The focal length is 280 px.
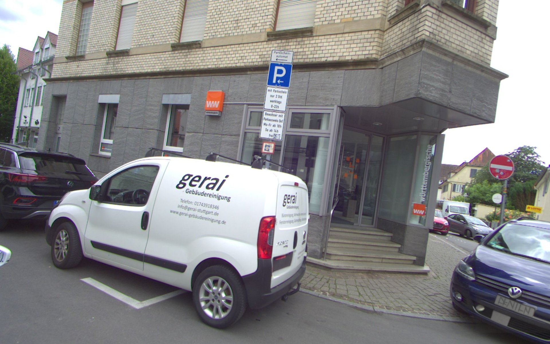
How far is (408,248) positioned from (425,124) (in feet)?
8.92

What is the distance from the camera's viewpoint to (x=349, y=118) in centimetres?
644

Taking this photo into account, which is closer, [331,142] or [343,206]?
[331,142]

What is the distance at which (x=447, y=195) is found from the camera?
56.6 meters

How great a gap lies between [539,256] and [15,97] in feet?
123

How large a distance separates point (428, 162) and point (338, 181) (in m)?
2.08

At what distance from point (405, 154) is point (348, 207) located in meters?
2.95

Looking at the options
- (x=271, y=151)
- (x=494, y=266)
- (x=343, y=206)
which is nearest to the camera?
(x=494, y=266)

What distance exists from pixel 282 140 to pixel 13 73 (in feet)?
114

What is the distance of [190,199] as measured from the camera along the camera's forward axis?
320 cm

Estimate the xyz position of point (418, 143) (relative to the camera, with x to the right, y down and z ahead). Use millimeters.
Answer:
(3332, -808, 6599)

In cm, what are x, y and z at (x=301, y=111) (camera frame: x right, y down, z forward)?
(46, -118, 511)

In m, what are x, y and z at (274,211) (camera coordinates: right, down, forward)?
(-0.02, 0.32, 2.92)

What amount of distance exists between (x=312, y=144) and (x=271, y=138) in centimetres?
762

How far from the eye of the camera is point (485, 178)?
42.2 metres

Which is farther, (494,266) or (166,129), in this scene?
(166,129)

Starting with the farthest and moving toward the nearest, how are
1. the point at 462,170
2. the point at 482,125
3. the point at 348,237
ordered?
the point at 462,170 → the point at 348,237 → the point at 482,125

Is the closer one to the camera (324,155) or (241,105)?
(324,155)

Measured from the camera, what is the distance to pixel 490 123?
17.3 feet

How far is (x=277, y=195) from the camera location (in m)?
2.98

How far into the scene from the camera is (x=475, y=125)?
551 centimetres

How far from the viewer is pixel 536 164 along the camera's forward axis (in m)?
40.4

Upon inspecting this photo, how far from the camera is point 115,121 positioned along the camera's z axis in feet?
34.5
